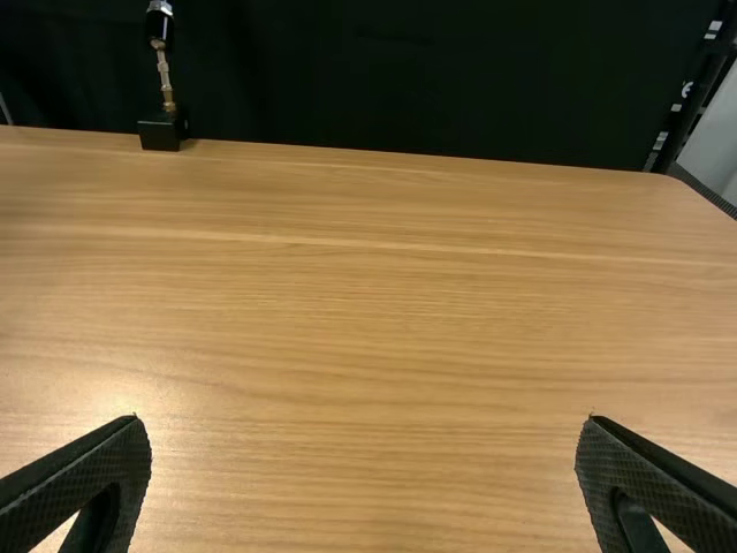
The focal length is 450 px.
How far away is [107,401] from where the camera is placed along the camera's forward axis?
0.26 meters

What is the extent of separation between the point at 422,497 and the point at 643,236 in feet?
1.30

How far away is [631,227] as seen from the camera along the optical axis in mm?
490

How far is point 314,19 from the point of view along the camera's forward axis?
68.2cm

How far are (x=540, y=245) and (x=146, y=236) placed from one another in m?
0.37

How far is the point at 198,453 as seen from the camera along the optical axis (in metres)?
0.24

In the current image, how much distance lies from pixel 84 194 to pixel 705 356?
0.57 m

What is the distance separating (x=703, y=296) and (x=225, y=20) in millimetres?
720

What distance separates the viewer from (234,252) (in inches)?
15.37

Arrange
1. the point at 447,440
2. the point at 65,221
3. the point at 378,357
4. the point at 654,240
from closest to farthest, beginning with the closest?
the point at 447,440, the point at 378,357, the point at 65,221, the point at 654,240

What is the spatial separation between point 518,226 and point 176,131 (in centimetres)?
42.2

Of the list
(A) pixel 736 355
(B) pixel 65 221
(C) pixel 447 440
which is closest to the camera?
(C) pixel 447 440

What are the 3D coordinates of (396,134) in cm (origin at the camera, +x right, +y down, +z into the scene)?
(6.3, -25.7, 79.3)

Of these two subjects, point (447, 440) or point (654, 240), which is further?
point (654, 240)

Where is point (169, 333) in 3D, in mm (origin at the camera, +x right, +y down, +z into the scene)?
(-133, 38, 309)

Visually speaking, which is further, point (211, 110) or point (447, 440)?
point (211, 110)

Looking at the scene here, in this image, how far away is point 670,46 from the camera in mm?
725

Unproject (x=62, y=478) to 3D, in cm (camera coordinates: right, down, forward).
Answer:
(-4.7, 3.2, 7.0)

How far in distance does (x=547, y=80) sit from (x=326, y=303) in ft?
2.07

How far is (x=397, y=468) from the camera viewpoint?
24.3cm

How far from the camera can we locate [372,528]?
217mm

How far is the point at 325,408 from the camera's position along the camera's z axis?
27.1cm
